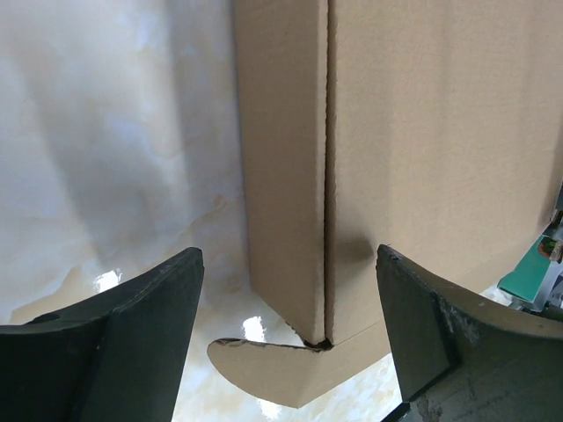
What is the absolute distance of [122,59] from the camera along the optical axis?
13.6 cm

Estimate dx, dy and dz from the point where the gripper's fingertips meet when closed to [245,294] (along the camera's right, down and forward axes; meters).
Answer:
(-0.024, 0.030, 0.052)

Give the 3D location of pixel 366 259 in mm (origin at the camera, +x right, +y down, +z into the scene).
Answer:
(36, 21, 153)

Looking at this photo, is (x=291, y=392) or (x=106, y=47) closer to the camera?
(x=106, y=47)

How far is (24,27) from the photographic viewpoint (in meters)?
0.12

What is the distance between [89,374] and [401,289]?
9.1 centimetres

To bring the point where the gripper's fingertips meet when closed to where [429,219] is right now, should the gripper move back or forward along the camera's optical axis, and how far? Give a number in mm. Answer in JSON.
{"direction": "forward", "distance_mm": 27}

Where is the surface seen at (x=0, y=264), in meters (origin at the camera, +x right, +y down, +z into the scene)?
(-0.109, 0.020, 0.129)

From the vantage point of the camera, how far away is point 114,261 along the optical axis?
153mm

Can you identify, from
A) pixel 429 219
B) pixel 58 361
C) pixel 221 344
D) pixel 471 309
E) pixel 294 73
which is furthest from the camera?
pixel 429 219

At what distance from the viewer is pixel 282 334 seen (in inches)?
8.91

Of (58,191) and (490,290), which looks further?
(490,290)

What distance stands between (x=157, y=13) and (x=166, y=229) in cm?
9.3

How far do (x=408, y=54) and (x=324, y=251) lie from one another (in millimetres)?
85

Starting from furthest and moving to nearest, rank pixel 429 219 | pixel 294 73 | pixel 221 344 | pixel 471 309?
pixel 429 219 → pixel 221 344 → pixel 294 73 → pixel 471 309

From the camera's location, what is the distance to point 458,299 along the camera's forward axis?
8.7cm

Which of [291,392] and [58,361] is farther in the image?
[291,392]

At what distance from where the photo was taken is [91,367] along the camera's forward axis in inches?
2.63

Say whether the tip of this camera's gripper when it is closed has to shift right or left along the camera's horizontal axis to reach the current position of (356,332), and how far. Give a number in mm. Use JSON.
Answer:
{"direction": "right", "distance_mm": 33}

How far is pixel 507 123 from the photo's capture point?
0.656 ft

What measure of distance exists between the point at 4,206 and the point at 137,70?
0.236 feet

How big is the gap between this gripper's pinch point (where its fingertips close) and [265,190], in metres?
0.03

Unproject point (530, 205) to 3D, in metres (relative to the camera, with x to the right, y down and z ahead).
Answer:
(0.188, -0.005, 0.261)

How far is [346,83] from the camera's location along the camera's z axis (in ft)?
0.39

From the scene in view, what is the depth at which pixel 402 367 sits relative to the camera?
0.11m

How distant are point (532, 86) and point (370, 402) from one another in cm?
28.4
